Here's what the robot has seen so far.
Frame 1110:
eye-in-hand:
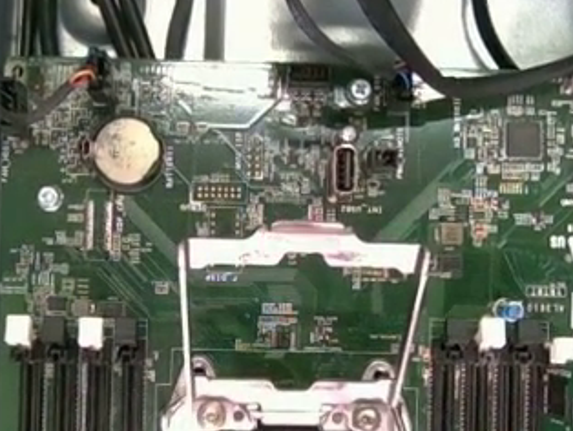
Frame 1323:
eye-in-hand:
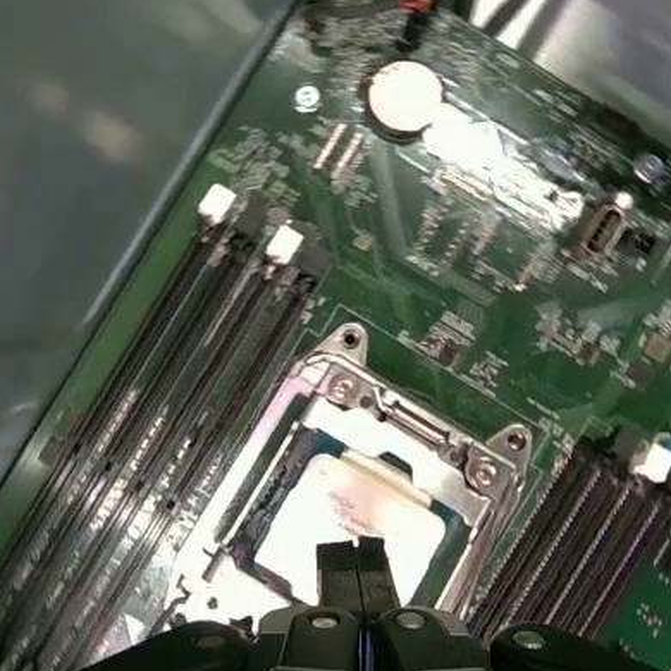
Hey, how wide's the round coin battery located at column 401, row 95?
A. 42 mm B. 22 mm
B.
